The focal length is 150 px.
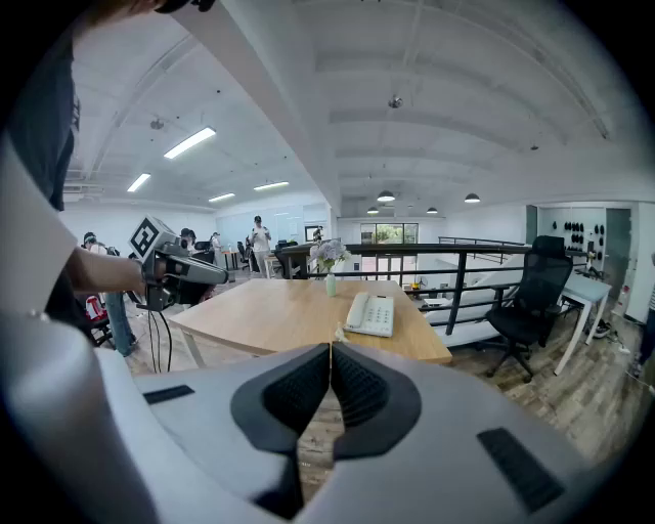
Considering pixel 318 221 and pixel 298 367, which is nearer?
pixel 298 367

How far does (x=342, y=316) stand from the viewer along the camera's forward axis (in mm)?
634

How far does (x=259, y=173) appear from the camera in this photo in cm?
414.1

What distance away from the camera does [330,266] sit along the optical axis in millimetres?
792

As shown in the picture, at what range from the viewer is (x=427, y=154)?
3306 mm

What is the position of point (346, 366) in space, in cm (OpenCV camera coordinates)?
(1.0, 6.4, 8.7)

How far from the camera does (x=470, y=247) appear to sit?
3.478ft

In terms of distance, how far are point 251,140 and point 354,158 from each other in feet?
8.74

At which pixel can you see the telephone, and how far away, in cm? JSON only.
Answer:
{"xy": [369, 313], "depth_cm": 55.7}

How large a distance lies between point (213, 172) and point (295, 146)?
3.76 m

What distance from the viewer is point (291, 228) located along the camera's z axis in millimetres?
5630

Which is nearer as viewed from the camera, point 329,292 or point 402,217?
point 329,292

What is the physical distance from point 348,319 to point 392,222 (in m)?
6.86

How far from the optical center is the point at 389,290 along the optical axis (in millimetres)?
904

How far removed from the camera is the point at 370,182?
16.694 feet

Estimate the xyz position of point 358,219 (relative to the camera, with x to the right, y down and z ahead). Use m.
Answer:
(1.272, -2.017, 6.571)

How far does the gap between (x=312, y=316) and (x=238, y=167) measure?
4886 millimetres

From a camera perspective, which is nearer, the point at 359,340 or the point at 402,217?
the point at 359,340
